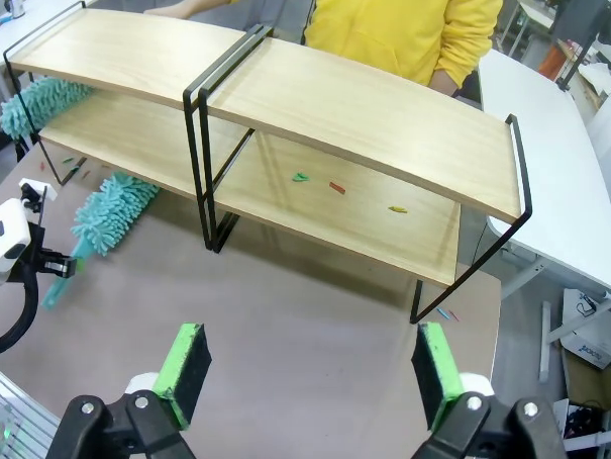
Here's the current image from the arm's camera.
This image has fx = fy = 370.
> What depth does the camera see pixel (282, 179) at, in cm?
58.3 centimeters
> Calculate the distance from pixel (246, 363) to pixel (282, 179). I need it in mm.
308 millimeters
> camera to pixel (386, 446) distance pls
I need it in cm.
51.9 centimeters
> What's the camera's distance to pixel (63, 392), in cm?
48.0 centimeters
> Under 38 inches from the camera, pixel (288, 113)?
yes
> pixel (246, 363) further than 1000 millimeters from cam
no
